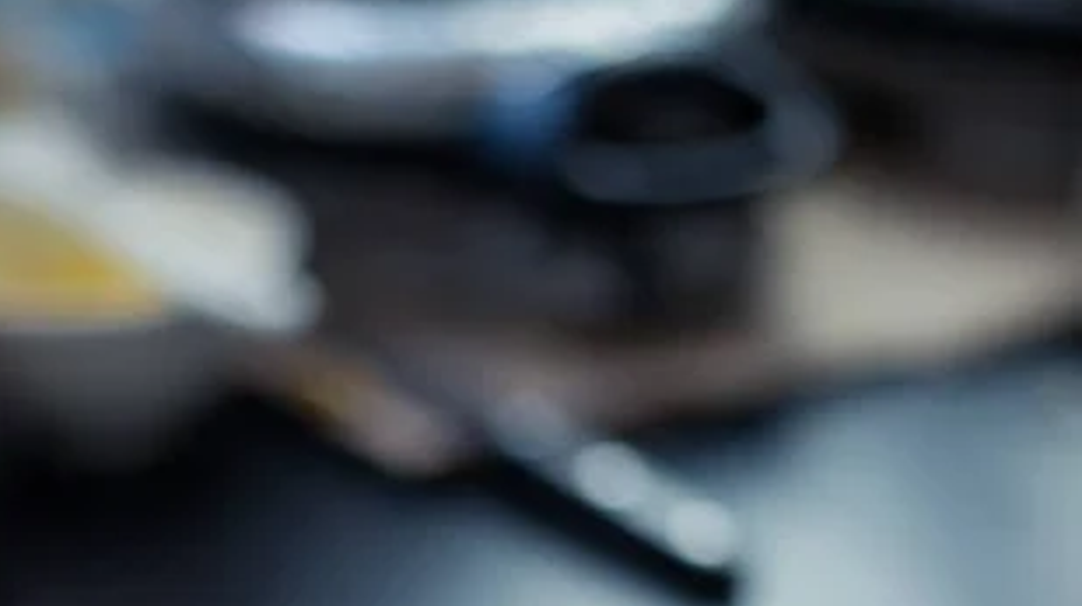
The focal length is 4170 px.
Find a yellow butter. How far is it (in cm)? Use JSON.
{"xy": [40, 264], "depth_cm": 118.1}
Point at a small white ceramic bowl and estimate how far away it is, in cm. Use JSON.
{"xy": [176, 253], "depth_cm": 116.2}
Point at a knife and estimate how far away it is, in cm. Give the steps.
Position in the image: (512, 453)
Edge pixels: (271, 355), (744, 551)
Size in the image = √((744 - 271)² + (551 - 355)²) = 512 px
Actual size ≈ 14.3 cm
Depth = focal length × actual size / size in the image = 4170 × 14.3 / 512 = 116.5 cm
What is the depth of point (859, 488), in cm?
118.0
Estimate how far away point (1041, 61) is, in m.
1.328
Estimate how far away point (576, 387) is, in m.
1.209
